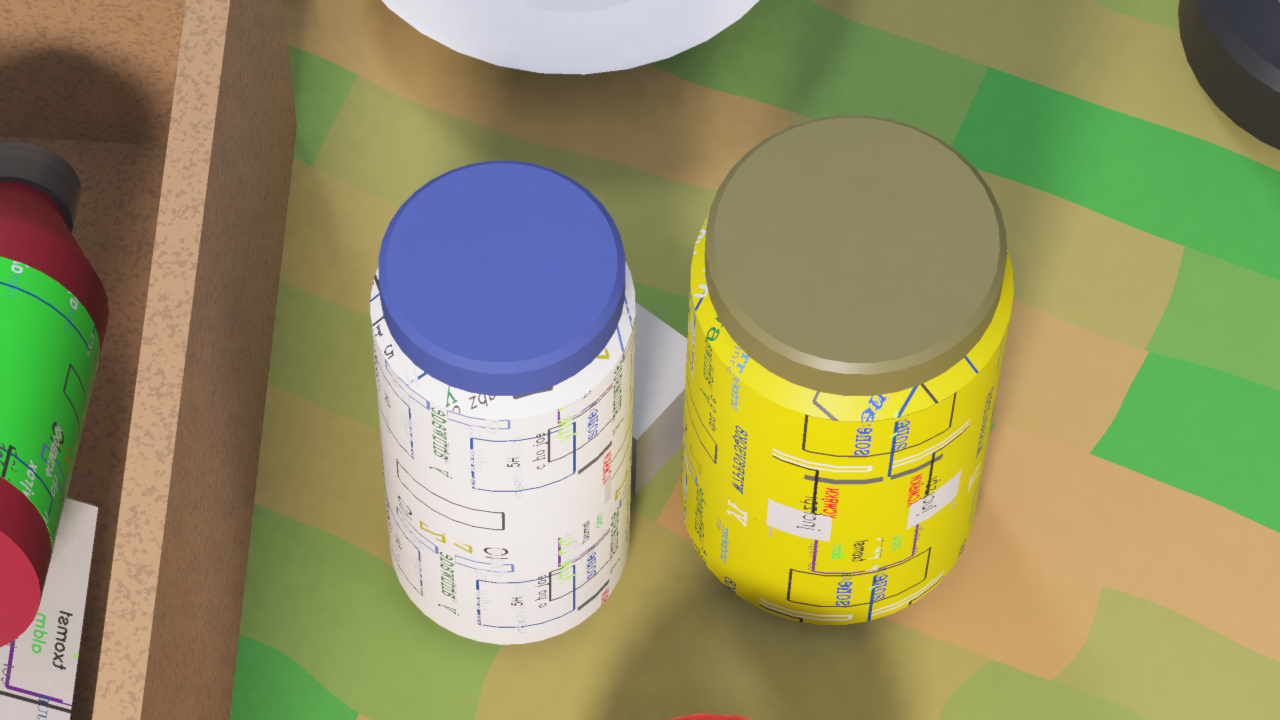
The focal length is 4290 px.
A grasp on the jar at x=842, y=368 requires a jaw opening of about eight centimetres.
